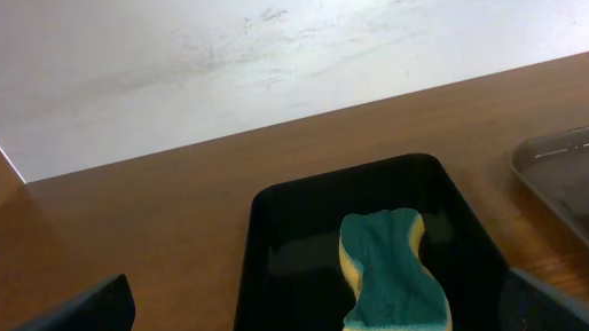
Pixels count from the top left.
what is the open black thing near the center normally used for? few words holding or sorting items
Please compare the surface at (146, 325) and the surface at (573, 250) and say which is nearer to the camera. The surface at (573, 250)
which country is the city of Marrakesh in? Marrakesh is in Morocco.
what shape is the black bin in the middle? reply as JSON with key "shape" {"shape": "rectangular"}
Is the spot seen at (295, 261) more distant from the camera than 8.5 inches? Return a boolean. True
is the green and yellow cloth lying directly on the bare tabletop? No, it's inside a black bin.
The surface at (36, 151) — depth? In inches, please. Approx. 26.4 inches
the depth at the surface at (38, 121)? In inches, please. Approx. 25.3 inches
